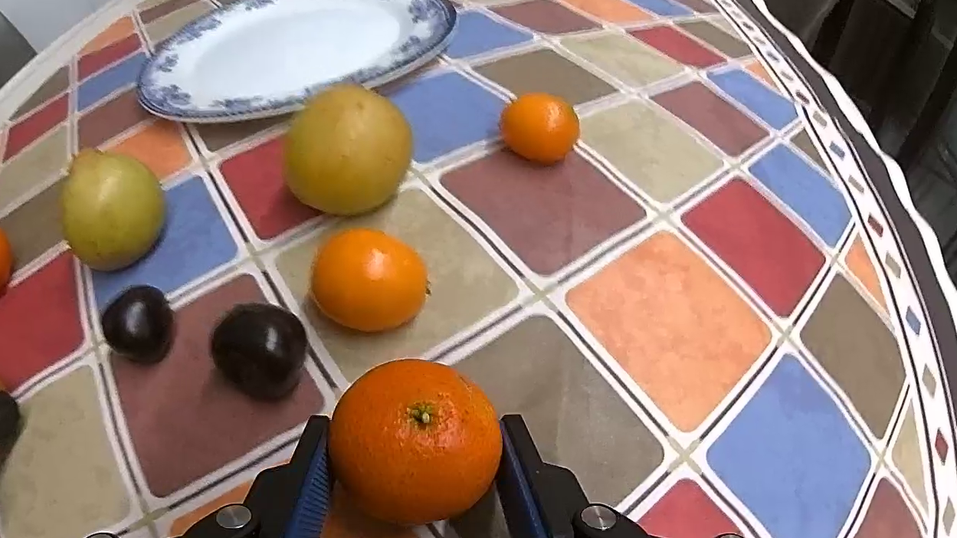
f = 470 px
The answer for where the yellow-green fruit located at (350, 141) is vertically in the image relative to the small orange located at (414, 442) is up.
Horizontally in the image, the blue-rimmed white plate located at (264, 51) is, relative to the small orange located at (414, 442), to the left.
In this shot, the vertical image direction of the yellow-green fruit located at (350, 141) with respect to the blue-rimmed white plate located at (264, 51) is down.
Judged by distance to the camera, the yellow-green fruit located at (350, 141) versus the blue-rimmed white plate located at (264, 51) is closer.
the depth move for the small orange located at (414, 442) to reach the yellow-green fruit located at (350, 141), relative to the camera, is farther
